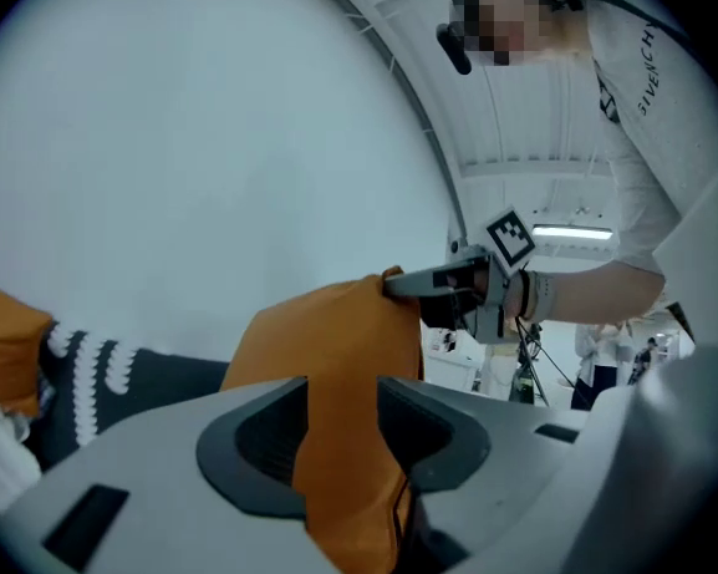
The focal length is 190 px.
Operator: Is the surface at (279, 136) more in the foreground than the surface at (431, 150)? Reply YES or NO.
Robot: YES
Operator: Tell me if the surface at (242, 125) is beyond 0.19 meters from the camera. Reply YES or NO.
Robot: YES
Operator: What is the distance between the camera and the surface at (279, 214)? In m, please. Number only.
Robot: 0.506
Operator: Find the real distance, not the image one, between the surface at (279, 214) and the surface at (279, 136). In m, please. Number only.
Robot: 0.267
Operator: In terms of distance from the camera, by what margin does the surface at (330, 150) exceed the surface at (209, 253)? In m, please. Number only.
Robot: 0.272
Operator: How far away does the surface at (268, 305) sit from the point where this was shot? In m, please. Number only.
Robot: 0.497
